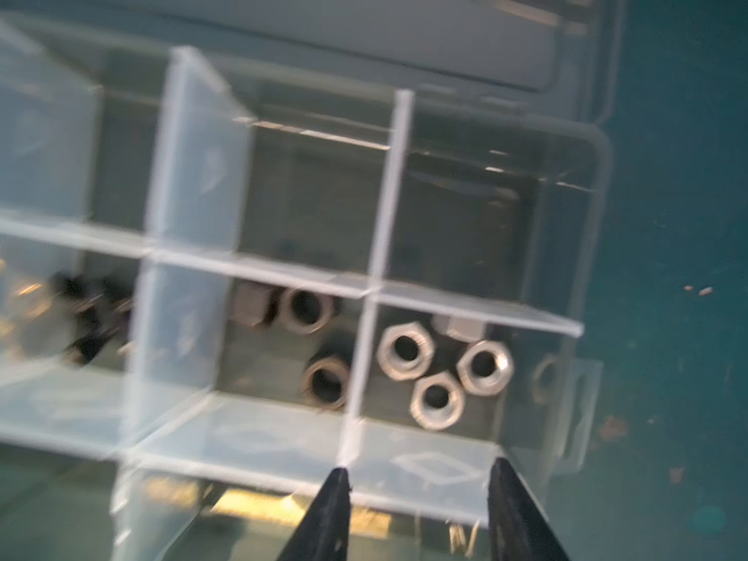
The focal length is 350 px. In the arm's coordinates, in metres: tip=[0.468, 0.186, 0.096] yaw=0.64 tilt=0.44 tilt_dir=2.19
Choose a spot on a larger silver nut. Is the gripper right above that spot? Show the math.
Larger silver nut: pixel (254, 303)
Going straight down, the gripper lands at: (411, 412)
Offset right in the image: about -0.069 m
Offset up in the image: about 0.048 m
Image right, in the arm's axes = (cos(yaw), sin(yaw)) = (cos(0.64), sin(0.64)) = (0.802, 0.597)
Image up, in the arm's axes = (-sin(yaw), cos(yaw)) = (-0.597, 0.802)
Move = offset right * image right + offset up * image up = -0.069 * (0.802, 0.597) + 0.048 * (-0.597, 0.802) = (-0.084, -0.003) m
New position = tip + move = (0.468, 0.186) + (-0.084, -0.003) = (0.384, 0.183) m
Length of the move = sqrt((-0.084)^2 + (-0.003)^2) = 0.084 m
Lined up (within 0.02 m)? 0.084 >= 0.02, so no
